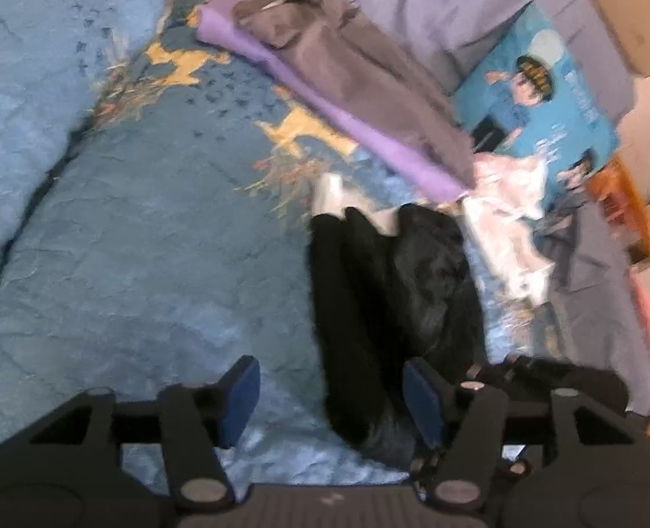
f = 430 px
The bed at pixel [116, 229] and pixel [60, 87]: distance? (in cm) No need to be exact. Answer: Somewhere around 13 centimeters.
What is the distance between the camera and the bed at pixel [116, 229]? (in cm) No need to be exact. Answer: Somewhere near 26 centimeters.
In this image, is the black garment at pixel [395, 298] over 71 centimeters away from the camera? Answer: No
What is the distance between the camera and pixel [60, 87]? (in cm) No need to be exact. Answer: Approximately 27 centimeters.
